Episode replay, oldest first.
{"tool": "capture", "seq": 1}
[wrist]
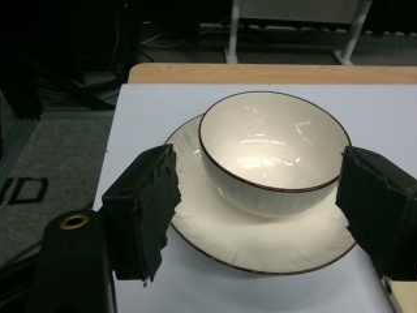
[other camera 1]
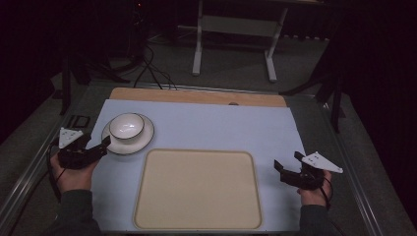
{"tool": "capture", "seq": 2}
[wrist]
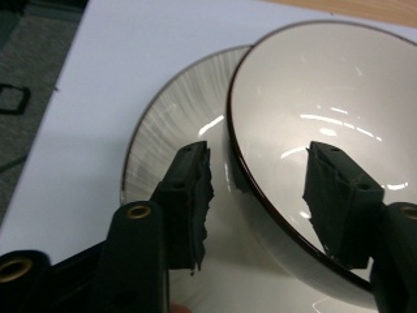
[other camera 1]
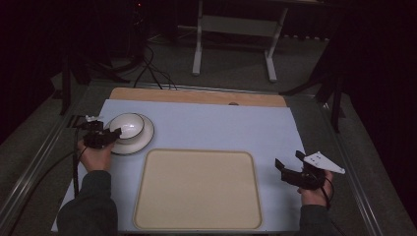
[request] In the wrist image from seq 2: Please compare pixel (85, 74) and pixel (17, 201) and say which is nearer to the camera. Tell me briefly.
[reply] It looks like pixel (17, 201) is nearer.
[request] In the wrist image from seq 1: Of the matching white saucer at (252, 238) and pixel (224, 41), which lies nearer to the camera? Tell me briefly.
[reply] Pretty sure it's the matching white saucer at (252, 238).
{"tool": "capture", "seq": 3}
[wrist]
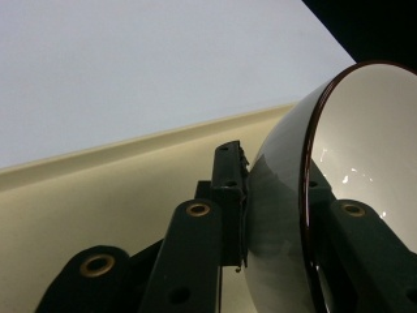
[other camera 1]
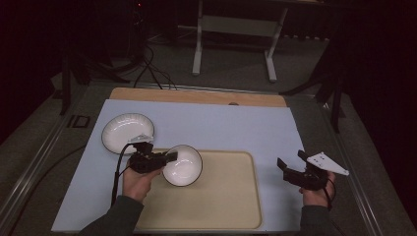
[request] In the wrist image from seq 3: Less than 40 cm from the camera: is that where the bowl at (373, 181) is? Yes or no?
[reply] Yes.
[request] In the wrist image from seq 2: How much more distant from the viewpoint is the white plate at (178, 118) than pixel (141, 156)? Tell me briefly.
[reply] 2.1 cm, approximately.
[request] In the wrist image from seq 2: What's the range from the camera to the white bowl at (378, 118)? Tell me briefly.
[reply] The camera is 16.1 cm from the white bowl at (378, 118).
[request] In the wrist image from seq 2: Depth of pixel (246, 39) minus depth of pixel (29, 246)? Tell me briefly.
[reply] It's 8.5 cm farther away.
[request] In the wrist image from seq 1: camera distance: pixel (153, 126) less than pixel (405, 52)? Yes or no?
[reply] Yes.
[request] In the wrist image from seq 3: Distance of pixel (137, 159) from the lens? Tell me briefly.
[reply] 20.3 cm.
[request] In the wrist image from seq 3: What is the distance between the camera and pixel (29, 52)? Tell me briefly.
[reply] Depth: 21.9 cm.
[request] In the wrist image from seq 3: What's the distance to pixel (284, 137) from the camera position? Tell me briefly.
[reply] 9.3 cm, roughly.
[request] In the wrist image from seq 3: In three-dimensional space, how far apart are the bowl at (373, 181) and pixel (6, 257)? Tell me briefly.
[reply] Estimated: 21.0 cm.
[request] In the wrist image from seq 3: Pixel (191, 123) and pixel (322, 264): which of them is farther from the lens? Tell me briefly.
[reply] Pixel (191, 123) sits farther back.
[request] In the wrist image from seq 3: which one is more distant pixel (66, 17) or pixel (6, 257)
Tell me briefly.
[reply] Farther: pixel (66, 17)
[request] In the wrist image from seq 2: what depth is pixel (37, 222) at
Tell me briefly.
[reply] Roughly 13.5 cm from the viewpoint.
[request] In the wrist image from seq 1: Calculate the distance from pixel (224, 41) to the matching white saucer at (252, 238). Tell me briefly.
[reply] 189.8 cm or so.
